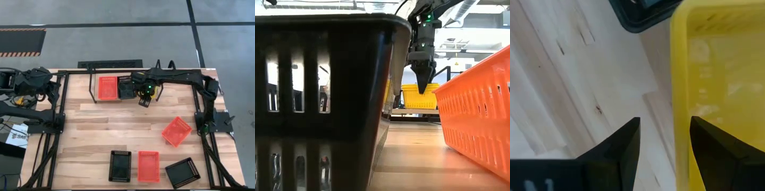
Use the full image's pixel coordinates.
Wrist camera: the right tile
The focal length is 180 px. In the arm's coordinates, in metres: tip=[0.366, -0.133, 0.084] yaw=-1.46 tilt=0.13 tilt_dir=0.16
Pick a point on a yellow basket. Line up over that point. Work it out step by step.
Yellow basket: pixel (744, 77)
Spot straight below the gripper: (659, 92)
Gap right in the picture ~ 0.072 m
Gap up in the picture ~ 0.022 m
Picture right, in the arm's axes = (cos(yaw), sin(yaw)) = (cos(-1.46), sin(-1.46)) = (0.111, -0.994)
Picture up, in the arm's axes = (-sin(yaw), cos(yaw)) = (0.994, 0.111)
Move = gap right * picture right + gap up * picture up = 0.072 * (0.111, -0.994) + 0.022 * (0.994, 0.111) = (0.030, -0.069) m
New position = tip + move = (0.366, -0.133) + (0.030, -0.069) = (0.396, -0.202) m
Length of the move = sqrt(0.030**2 + (-0.069)**2) = 0.075 m
Lined up before moving (within 0.02 m)? 0.075 >= 0.02, so no
